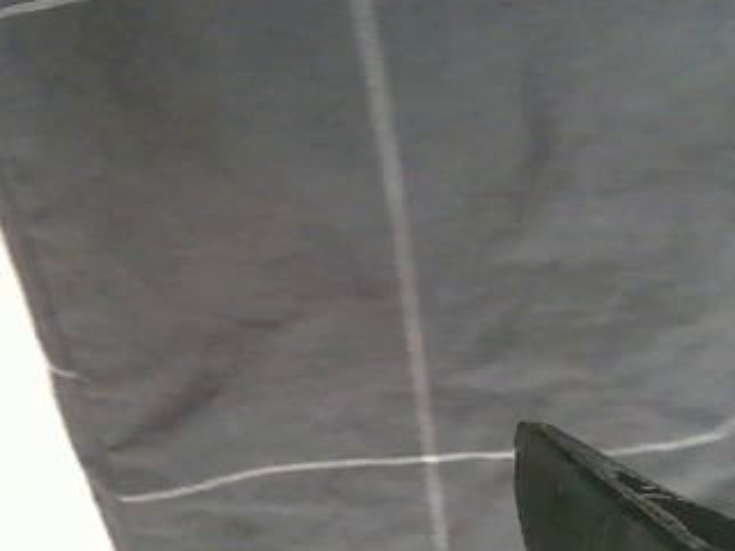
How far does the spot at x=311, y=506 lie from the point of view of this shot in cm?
18.0
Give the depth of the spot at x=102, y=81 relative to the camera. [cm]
13.7
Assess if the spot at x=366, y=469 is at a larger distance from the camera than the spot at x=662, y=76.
yep
